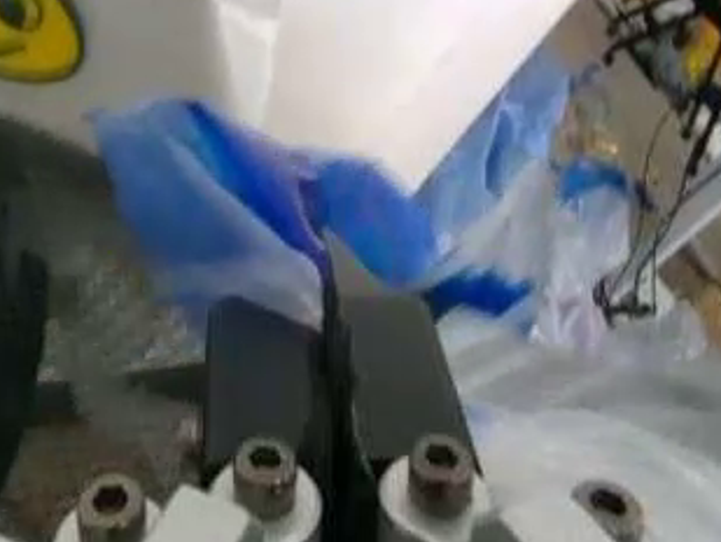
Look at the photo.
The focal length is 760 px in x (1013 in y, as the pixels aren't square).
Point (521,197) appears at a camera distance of 1.079 meters.
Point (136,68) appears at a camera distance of 0.349 meters.
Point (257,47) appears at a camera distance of 0.367 meters.
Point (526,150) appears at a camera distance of 1.133 meters.
